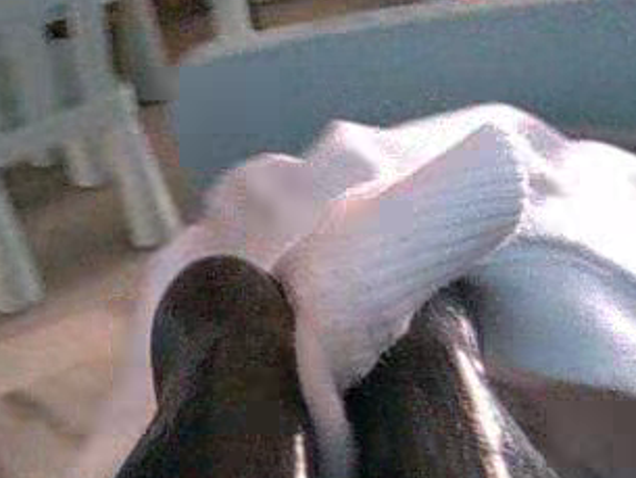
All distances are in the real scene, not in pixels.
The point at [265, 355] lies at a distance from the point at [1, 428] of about 1.10m.
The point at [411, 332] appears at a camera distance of 0.07m.
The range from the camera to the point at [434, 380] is 0.07m.
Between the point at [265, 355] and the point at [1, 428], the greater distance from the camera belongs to the point at [1, 428].
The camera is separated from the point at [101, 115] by 1.20m.
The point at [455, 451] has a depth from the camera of 0.06m.
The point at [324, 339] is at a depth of 0.07m.
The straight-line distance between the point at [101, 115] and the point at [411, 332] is 1.18m.
